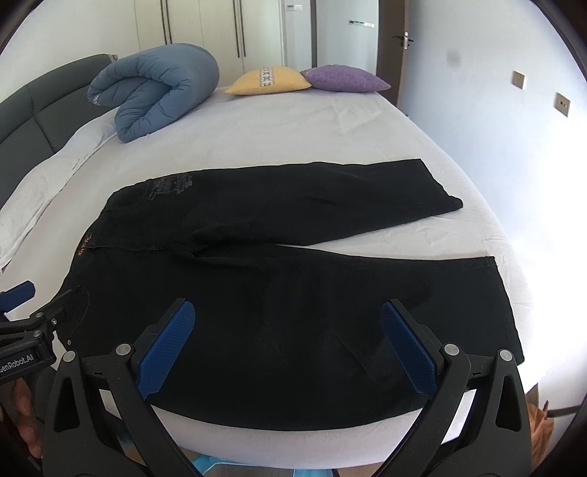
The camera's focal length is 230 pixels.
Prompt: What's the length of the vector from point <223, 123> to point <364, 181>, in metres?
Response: 0.561 metres.

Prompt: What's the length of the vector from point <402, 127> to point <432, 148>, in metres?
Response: 0.154 metres.

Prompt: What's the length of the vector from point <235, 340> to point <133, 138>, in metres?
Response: 1.014 metres.

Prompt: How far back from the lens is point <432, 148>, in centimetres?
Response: 54.2 centimetres.

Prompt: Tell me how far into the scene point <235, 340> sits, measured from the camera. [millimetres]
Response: 235 millimetres.

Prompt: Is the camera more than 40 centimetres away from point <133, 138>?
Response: Yes.

